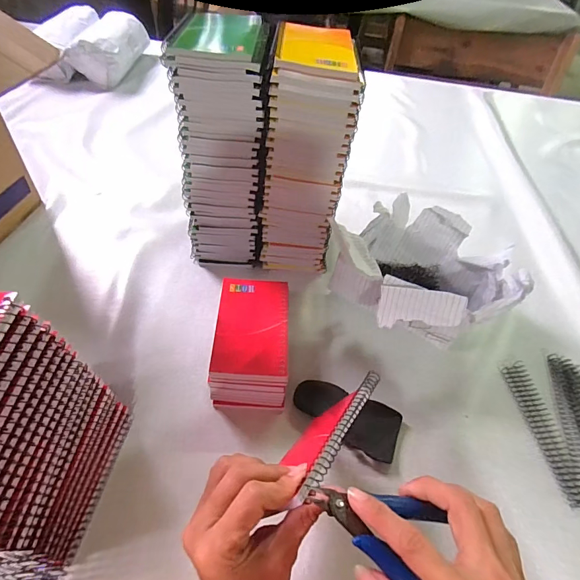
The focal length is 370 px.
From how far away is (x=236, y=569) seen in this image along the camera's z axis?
219 mm

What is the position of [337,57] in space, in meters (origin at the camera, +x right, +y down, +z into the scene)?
(0.047, -0.231, 0.368)

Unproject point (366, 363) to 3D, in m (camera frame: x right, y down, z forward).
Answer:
(0.097, 0.093, 0.470)

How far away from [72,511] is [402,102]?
1117 mm

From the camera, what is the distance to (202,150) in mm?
428

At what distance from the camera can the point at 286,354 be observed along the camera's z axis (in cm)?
39.9

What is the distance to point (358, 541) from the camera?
22.0 centimetres

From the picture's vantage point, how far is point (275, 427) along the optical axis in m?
0.407

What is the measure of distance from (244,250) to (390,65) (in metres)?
1.906

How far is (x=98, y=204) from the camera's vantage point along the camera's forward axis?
620 millimetres

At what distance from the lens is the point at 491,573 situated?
8.03 inches

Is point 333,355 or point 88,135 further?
point 88,135

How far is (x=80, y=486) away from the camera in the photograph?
31.6cm

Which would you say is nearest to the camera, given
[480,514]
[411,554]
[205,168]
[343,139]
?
[411,554]

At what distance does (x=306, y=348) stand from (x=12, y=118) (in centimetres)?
74.3

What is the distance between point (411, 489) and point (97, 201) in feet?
2.025

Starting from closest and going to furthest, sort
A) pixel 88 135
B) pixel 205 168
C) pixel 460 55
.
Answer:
pixel 205 168 < pixel 88 135 < pixel 460 55

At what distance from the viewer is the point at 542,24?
1.858 metres

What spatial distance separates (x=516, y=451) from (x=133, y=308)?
1.611 feet

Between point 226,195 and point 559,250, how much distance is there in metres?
0.559

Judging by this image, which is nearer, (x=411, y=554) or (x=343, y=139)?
(x=411, y=554)

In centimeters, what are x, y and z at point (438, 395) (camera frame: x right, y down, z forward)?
(17.8, 12.6, 44.5)
